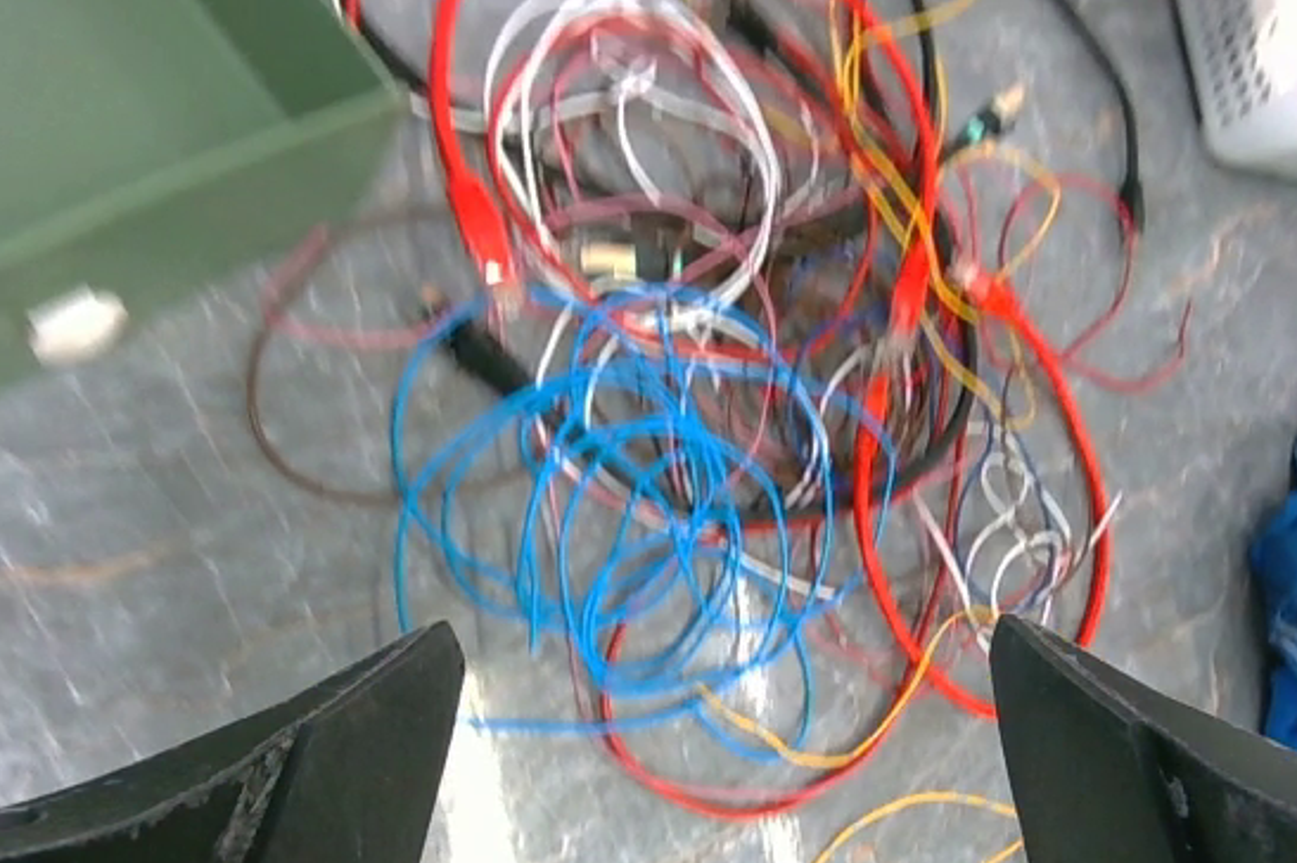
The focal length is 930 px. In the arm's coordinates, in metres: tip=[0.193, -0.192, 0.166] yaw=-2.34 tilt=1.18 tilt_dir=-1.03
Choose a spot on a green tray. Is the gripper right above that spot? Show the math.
Green tray: pixel (176, 114)
Spot straight below the gripper: (448, 694)
Gap right in the picture ≈ -0.090 m
Gap up in the picture ≈ 0.158 m
Picture right, in the arm's axes = (cos(yaw), sin(yaw)) = (cos(-2.34), sin(-2.34)) = (-0.696, -0.718)
Picture up, in the arm's axes = (-sin(yaw), cos(yaw)) = (0.718, -0.696)
Move = gap right × picture right + gap up × picture up = -0.090 × (-0.696, -0.718) + 0.158 × (0.718, -0.696) = (0.176, -0.045) m
Goal = tip + move = (0.193, -0.192) + (0.176, -0.045) = (0.369, -0.237) m
Length of the move = √(0.176² + (-0.045)²) = 0.182 m
Lined up (within 0.02 m)? 0.182 ≥ 0.02, so no
